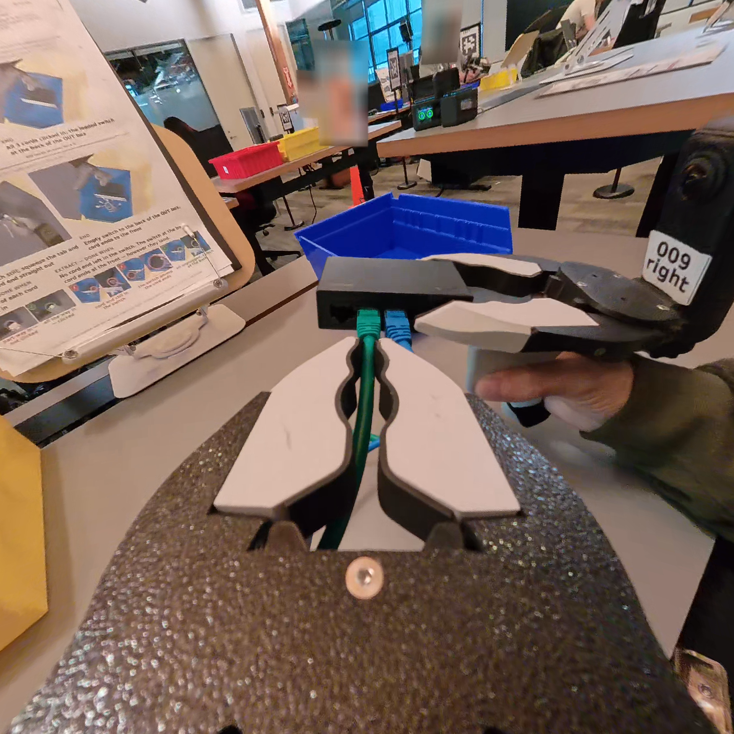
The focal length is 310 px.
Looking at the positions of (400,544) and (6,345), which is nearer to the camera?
(400,544)

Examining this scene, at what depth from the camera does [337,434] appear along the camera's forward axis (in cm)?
8.0

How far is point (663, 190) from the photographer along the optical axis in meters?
1.121

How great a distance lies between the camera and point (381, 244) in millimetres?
633

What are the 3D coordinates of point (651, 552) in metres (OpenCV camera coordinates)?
(0.179, 0.116, 0.194)

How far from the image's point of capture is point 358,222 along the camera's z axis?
0.586 m

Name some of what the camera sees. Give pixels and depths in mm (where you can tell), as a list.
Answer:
- stand (95, 206): 390 mm
- blue cord (398, 327)
- black switch (391, 288): 165 mm
- yellow envelope (20, 528): 287 mm
- blue bin (409, 234): 593 mm
- green ethernet cord (367, 381)

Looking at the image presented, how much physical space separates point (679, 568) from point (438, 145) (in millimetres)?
725

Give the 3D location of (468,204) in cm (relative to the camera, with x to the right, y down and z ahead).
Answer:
(14.7, -23.5, 44.7)

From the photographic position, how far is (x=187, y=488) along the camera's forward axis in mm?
67

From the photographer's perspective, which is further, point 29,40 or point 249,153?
point 249,153

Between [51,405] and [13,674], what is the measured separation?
1.339 feet

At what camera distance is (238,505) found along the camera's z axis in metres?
0.063

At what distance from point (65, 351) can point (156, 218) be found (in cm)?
20.5

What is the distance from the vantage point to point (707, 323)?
17.6 centimetres

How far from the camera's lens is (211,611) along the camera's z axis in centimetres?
4.5

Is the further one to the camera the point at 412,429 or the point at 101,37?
the point at 101,37

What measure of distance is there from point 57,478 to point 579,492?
21.69 inches
